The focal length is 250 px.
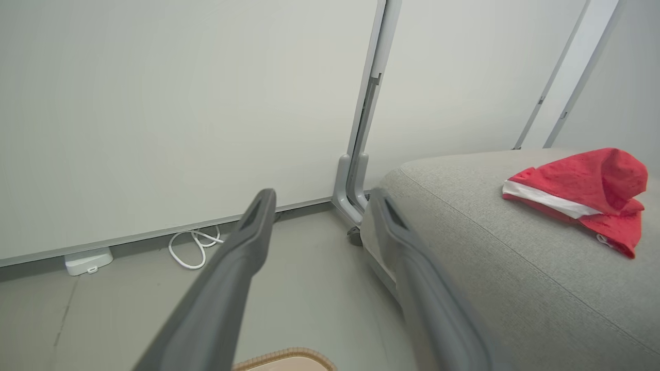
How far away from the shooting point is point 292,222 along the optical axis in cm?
85.2

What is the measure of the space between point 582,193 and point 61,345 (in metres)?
0.942

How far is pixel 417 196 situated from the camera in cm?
49.9

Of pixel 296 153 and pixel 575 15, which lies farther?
pixel 575 15

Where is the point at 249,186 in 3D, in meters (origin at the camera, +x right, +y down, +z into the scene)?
(-0.226, 0.019, 0.700)

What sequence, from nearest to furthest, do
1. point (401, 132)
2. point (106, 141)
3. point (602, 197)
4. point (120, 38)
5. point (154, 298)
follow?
1. point (602, 197)
2. point (120, 38)
3. point (106, 141)
4. point (154, 298)
5. point (401, 132)

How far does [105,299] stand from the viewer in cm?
52.9

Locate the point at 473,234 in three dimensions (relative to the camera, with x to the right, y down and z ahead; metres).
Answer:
(0.231, 0.090, 0.403)

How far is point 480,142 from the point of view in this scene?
1.171 m

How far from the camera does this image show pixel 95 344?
45.0 centimetres

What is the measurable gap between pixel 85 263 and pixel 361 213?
2.477ft

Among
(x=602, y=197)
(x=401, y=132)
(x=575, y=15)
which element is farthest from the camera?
(x=575, y=15)

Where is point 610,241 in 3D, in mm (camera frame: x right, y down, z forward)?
(414, 93, 348)

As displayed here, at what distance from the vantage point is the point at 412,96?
0.826 meters

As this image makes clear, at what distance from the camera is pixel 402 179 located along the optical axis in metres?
0.548

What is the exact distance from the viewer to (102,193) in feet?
1.719

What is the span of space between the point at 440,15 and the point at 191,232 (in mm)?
968

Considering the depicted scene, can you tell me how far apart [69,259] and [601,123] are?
1885 millimetres

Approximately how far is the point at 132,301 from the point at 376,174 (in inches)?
31.21

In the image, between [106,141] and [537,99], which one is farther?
[537,99]

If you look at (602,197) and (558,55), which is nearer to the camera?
(602,197)

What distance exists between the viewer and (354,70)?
0.682 meters

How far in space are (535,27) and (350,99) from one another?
856 millimetres
